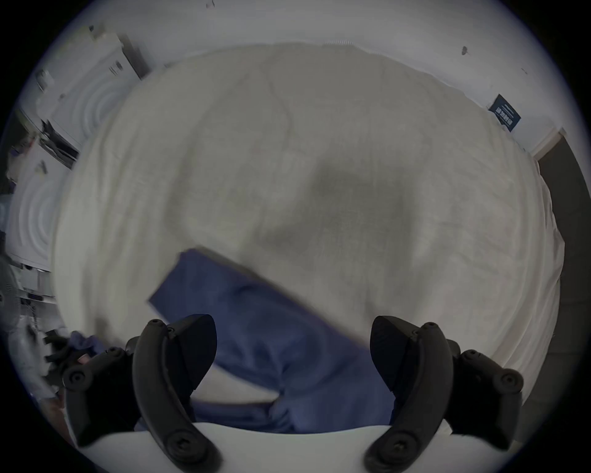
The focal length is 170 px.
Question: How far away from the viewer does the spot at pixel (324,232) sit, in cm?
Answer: 14.5 centimetres

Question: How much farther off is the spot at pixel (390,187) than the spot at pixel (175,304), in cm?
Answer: 2.5 centimetres

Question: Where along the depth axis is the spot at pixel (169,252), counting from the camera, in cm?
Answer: 14.7 centimetres

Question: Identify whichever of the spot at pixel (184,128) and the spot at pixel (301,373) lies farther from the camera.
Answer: the spot at pixel (184,128)

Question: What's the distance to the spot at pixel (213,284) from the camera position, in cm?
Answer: 13.1 centimetres

